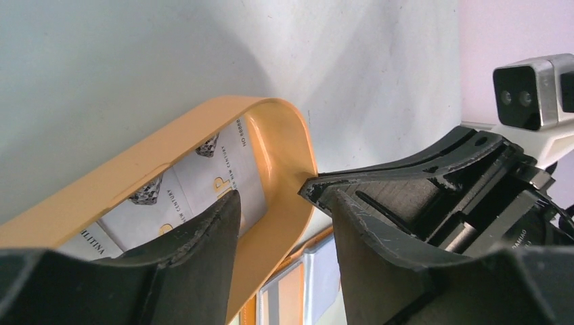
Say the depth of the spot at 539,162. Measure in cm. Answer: 17.2 centimeters.
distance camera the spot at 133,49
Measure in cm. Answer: 13.3 centimeters.
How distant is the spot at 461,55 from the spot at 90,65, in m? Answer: 0.695 meters.
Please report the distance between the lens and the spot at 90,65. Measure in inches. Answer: 4.8 inches.
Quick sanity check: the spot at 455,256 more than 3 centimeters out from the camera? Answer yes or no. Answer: Yes.
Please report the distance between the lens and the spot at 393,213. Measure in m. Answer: 0.187 meters.
